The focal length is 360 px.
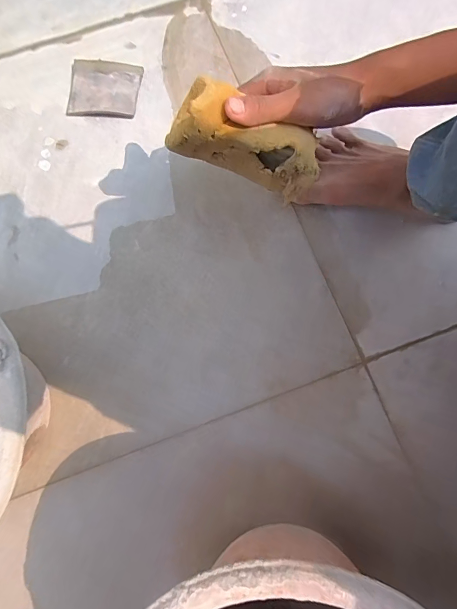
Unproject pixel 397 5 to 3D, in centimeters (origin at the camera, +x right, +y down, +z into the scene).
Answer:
(25.9, -46.0, 55.1)

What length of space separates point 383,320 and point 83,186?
0.434 m

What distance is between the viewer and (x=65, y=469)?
41.8cm

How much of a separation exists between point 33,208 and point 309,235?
370 millimetres

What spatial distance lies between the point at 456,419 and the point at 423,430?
0.043 meters

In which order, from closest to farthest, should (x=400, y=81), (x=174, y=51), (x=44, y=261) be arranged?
(x=400, y=81), (x=44, y=261), (x=174, y=51)

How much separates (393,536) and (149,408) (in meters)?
0.307

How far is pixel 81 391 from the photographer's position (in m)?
0.436

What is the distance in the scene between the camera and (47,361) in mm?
442

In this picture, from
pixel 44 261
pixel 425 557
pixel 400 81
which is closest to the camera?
pixel 400 81

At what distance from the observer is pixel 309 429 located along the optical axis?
0.420 meters

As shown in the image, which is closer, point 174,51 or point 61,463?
point 61,463

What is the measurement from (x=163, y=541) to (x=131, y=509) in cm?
5.1

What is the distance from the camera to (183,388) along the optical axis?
1.437ft

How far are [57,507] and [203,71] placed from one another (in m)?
0.607

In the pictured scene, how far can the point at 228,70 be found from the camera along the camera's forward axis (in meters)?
0.525

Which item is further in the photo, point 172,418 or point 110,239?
point 110,239

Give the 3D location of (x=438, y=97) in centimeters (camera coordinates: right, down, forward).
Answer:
(18.8, -18.5, 32.2)

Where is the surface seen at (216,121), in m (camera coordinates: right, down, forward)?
(-0.010, -0.154, 0.301)

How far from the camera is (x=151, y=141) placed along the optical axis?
1.657 feet

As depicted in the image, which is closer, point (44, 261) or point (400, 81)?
point (400, 81)

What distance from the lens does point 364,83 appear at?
12.07 inches

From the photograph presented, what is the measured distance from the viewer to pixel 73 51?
52.5 cm
